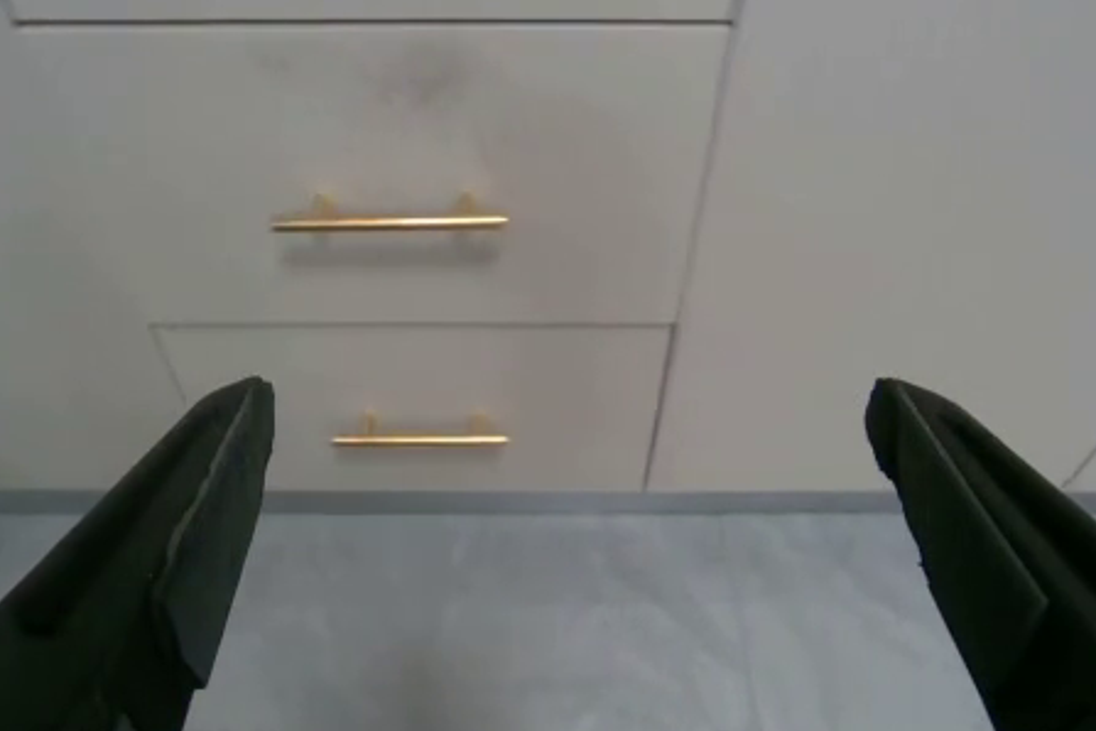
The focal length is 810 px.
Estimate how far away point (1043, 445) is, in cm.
78.0
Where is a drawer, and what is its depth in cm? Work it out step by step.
Pixel: (239, 121)
Edges: (69, 175), (700, 175)
Size in pixels = 700 - 69 = 631 px
Real size ≈ 41.4 cm
Distance = focal length × real size / size in pixels = 810 × 41.4 / 631 = 53.1 cm
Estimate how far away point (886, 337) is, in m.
0.653
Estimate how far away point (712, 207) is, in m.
0.551
